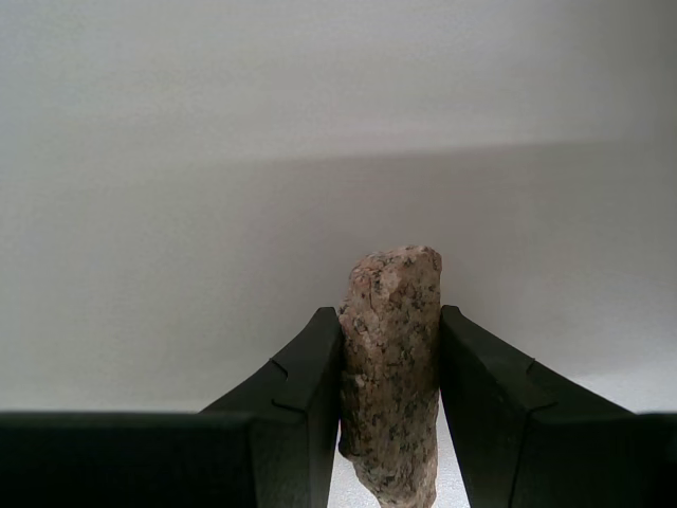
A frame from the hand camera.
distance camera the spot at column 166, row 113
12.7 cm, roughly.
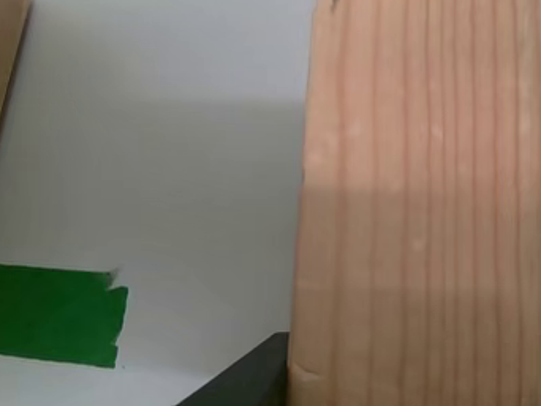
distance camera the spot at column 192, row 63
18.1 cm, roughly.
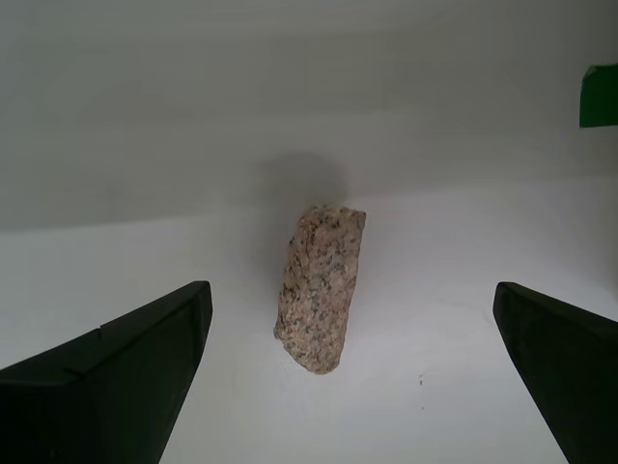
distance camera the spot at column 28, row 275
14.1 cm, roughly.
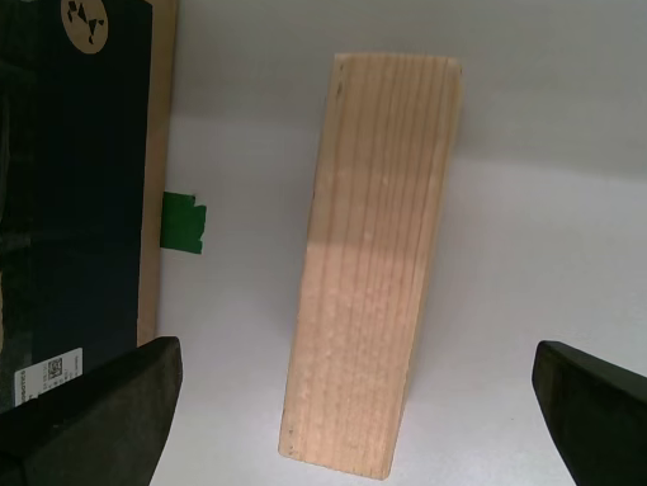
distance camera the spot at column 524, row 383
19.4 cm, roughly.
